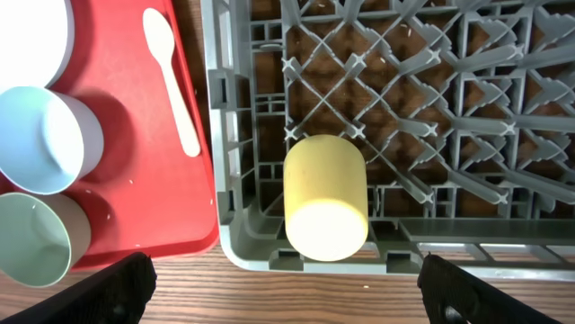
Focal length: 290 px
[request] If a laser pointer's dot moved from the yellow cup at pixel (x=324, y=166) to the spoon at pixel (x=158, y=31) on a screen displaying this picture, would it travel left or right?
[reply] Left
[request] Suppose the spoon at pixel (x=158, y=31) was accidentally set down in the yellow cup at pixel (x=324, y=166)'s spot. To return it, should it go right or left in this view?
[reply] Left
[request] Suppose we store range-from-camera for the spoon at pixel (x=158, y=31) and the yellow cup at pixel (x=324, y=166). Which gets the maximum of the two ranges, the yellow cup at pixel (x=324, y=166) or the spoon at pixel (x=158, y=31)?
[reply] The spoon
